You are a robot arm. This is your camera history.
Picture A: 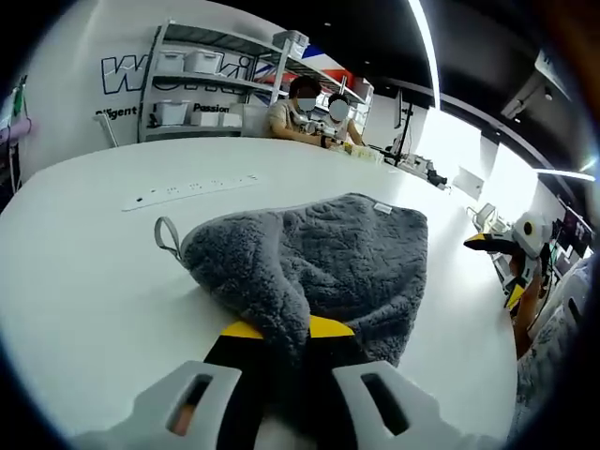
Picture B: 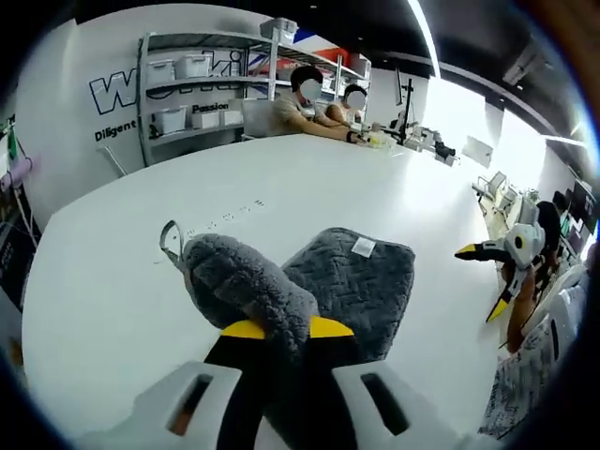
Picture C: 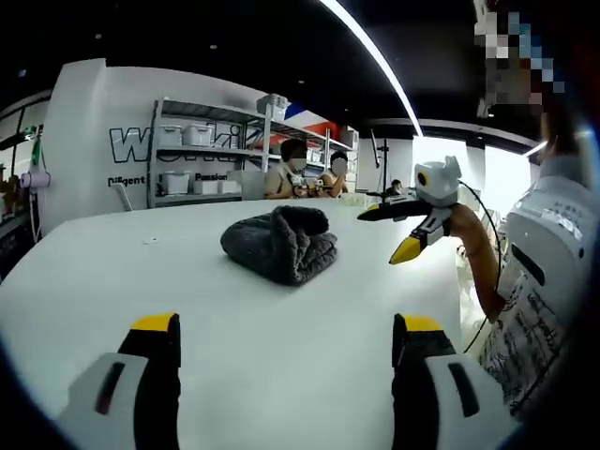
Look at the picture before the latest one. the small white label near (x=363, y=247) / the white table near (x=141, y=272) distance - 1.2 ft
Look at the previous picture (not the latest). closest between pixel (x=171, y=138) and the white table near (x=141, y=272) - the white table near (x=141, y=272)
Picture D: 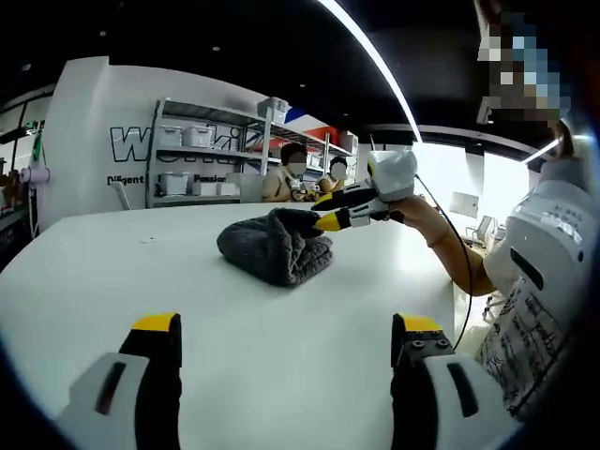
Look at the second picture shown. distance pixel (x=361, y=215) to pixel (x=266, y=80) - 7.6 ft
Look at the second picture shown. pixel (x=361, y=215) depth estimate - 1.5 ft
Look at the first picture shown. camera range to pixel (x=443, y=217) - 1.8 ft
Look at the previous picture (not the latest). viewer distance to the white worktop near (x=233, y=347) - 0.5 ft
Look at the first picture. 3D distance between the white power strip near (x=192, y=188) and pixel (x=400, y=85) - 20.3 ft
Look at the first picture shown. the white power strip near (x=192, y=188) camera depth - 1.0 ft
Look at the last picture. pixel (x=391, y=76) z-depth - 6.1 ft
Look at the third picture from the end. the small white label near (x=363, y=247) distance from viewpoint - 1.0 ft
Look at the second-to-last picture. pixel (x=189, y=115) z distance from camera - 7.2 ft
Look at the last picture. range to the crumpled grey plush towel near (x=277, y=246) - 0.9 ft
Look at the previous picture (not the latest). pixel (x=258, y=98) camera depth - 10.1 ft
